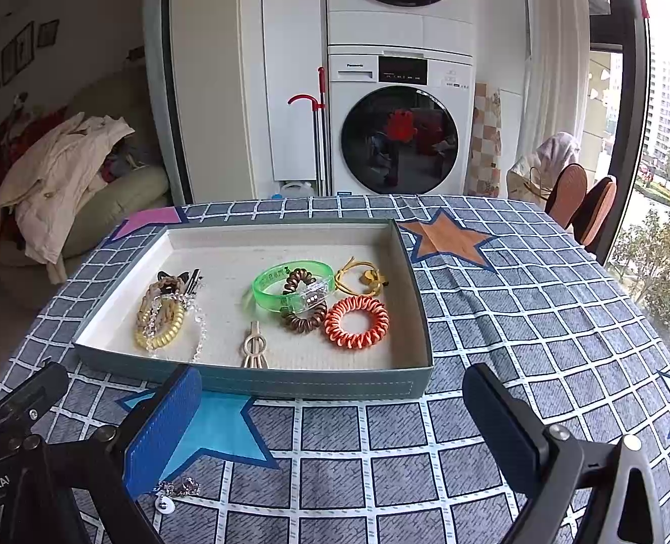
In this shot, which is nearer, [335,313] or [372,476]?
[372,476]

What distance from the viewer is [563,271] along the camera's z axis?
0.32 meters

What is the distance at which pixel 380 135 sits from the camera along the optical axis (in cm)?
118.8

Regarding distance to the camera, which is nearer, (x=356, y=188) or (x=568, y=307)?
(x=568, y=307)

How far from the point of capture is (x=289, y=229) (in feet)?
1.19

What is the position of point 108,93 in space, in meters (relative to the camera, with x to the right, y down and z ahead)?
(-1.151, -0.921, 1.066)

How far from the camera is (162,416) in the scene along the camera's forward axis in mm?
74

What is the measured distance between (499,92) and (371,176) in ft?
2.49

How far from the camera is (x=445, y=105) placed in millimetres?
1093

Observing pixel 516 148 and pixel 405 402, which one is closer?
pixel 405 402

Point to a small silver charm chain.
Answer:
[175, 491]

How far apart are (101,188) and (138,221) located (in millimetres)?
666

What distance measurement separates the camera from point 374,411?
0.20 meters

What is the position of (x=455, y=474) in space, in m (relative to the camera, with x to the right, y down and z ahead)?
(0.075, 0.125, 0.152)

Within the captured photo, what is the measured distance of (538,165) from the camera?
854 millimetres

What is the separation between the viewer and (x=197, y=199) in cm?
111.5

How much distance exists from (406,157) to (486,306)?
1.10 m

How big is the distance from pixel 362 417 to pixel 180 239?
0.32 m
